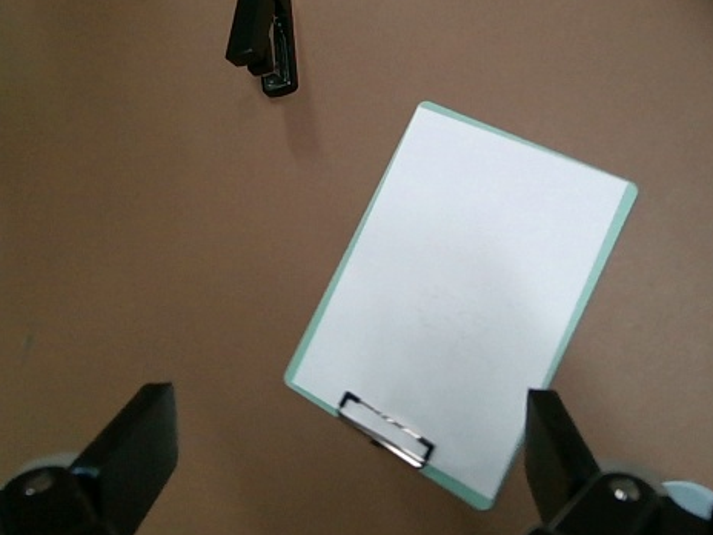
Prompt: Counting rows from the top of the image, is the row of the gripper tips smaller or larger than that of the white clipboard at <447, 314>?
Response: larger

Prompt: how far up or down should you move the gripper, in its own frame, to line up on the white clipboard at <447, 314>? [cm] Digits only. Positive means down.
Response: 10.1

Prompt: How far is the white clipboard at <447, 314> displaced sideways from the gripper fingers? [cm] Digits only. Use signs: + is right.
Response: 6.2

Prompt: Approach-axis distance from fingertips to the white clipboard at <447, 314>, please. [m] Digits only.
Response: 0.370

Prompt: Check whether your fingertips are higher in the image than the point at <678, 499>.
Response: yes

